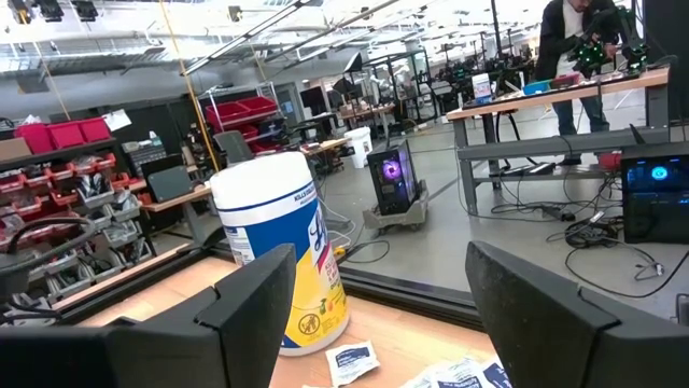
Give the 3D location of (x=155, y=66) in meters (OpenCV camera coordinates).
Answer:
(-2.215, -1.511, 4.035)

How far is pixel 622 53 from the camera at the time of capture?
5.538 feet

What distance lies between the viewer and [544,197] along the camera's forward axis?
2.59m

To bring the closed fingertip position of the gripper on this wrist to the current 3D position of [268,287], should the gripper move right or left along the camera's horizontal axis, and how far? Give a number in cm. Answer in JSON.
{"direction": "left", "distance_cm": 2.8}

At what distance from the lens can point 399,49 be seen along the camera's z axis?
494.4 centimetres

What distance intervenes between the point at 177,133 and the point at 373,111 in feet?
7.77

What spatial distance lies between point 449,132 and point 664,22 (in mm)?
2800

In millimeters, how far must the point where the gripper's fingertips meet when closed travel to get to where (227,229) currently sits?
283

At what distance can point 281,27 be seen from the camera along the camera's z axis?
454.4 cm

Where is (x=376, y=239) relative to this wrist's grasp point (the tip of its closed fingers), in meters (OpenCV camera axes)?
(0.224, 0.315, 2.557)

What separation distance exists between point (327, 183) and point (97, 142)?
294.7 cm

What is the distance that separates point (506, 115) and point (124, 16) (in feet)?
13.17

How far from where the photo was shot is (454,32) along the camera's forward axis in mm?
4756

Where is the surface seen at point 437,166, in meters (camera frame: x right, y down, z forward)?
(1.040, -0.332, 3.938)

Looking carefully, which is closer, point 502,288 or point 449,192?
point 502,288

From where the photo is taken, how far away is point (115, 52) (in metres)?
3.60

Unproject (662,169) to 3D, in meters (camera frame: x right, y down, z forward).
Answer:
(1.577, -0.130, 1.715)

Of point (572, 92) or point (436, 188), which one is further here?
point (436, 188)

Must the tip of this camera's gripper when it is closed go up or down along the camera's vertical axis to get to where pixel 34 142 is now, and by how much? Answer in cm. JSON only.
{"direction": "up", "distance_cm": 26.1}

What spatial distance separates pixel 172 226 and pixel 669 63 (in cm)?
363.8

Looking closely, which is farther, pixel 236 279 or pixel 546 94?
pixel 546 94

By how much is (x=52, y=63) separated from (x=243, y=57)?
6.560 feet

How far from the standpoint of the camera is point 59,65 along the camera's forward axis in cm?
345.3

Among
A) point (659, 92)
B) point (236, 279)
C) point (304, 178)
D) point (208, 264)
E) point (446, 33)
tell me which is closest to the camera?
point (236, 279)

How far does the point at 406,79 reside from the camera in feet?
15.69

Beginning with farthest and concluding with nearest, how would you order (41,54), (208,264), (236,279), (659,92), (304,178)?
(41,54)
(659,92)
(208,264)
(304,178)
(236,279)

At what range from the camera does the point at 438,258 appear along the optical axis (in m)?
2.18
